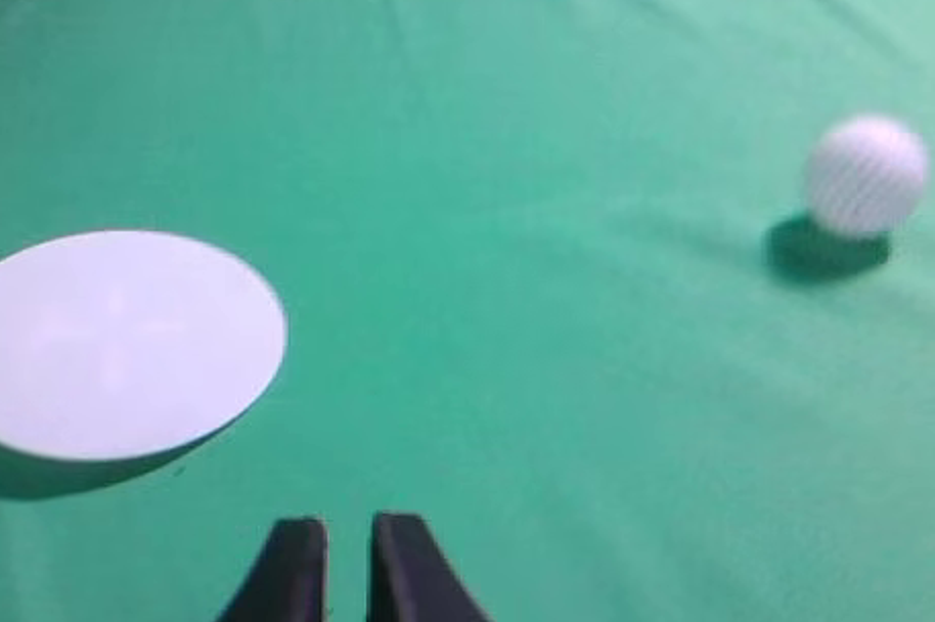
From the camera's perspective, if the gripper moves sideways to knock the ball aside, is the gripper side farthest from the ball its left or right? left
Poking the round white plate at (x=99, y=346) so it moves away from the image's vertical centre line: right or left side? right
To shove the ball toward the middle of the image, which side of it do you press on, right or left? right
